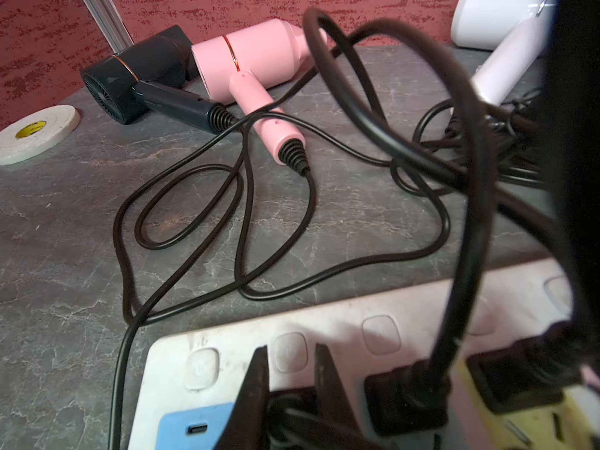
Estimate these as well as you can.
(1) Pick the nearer of the point at column 512, row 408 and the point at column 464, row 26.
Solution: the point at column 512, row 408
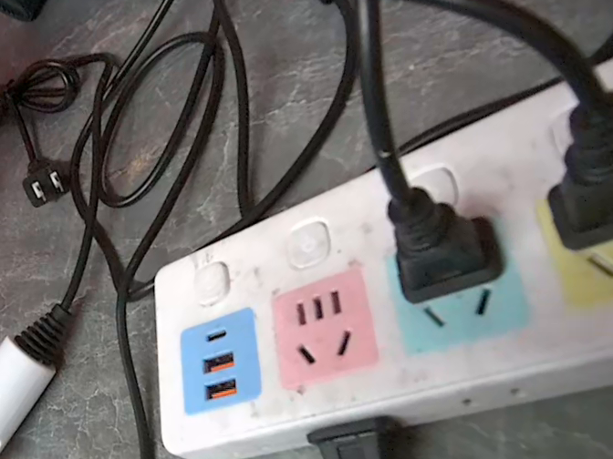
(2) Pick the nearer of the point at column 300, row 309 and the point at column 59, row 327.
Solution: the point at column 300, row 309
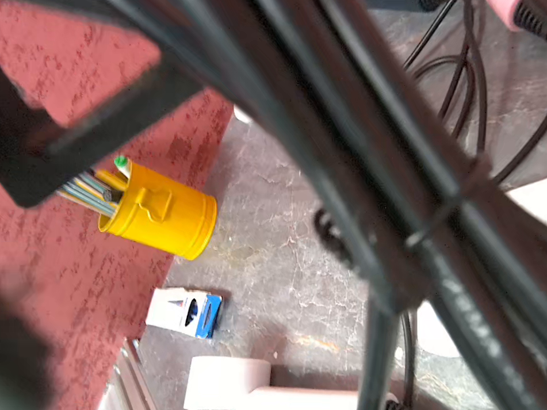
(3) Pick the nearer of the point at column 214, row 234 and the point at column 534, row 154.
Solution: the point at column 534, row 154
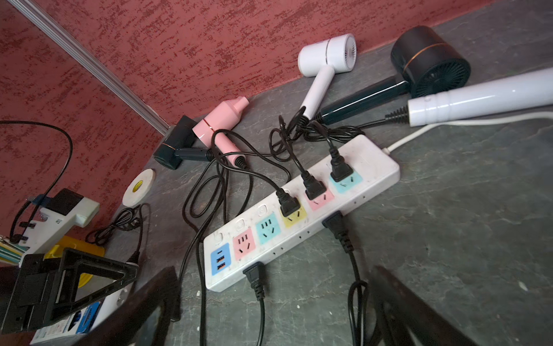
(4) Pick the nearer of the point at column 223, row 197 and the point at column 98, row 64.
Solution: the point at column 223, row 197
